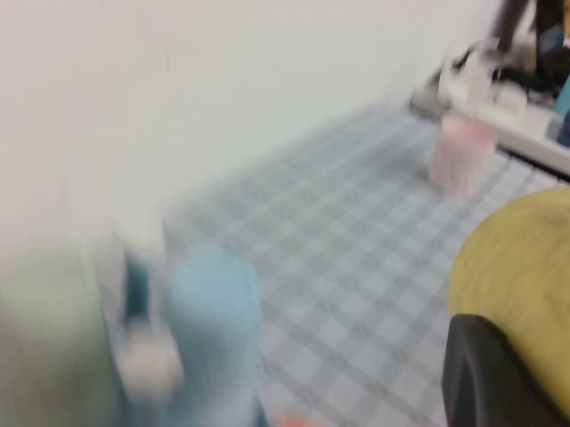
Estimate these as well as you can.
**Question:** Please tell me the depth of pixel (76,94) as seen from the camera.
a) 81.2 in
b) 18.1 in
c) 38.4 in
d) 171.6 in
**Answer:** b

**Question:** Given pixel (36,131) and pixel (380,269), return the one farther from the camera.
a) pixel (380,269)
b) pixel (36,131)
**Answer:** a

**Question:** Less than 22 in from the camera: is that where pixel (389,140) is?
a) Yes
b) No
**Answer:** b

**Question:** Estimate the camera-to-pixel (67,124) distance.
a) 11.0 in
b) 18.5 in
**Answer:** b

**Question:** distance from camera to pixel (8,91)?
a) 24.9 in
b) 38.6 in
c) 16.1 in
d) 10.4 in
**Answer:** c

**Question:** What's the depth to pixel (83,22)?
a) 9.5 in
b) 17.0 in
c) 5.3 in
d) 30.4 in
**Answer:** b

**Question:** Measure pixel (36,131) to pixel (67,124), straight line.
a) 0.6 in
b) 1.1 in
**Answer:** b

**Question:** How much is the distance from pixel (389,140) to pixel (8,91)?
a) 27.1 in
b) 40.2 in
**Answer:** a

